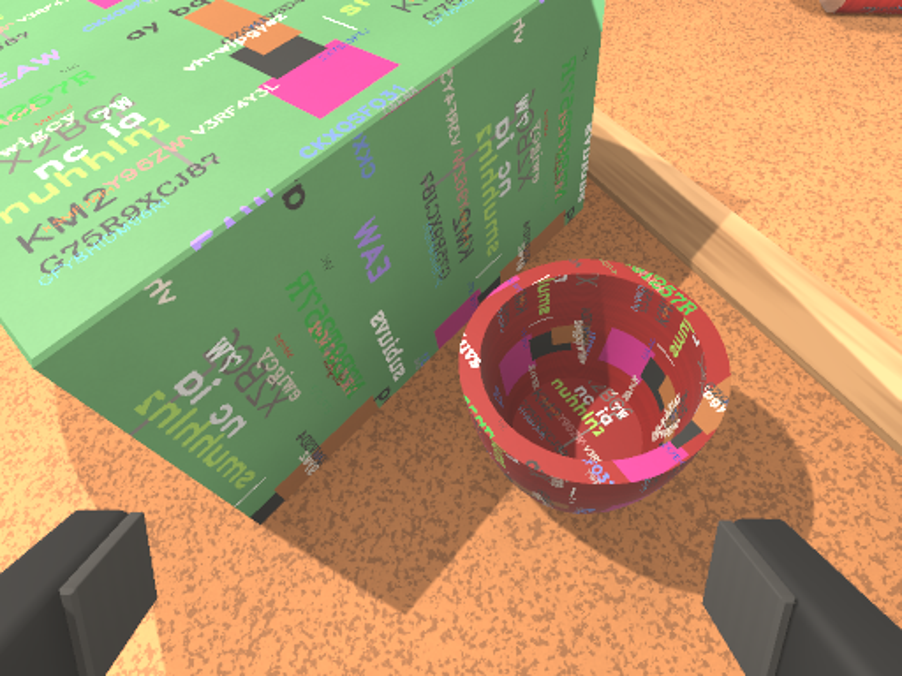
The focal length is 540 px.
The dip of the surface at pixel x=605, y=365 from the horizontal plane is 76 degrees.
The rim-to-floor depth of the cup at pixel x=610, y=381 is 3.9cm.
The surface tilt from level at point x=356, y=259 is 90 degrees.
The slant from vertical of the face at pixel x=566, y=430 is 90 degrees.
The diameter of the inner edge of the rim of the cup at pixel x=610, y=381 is 4.7cm.
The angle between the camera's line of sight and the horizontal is 55 degrees.
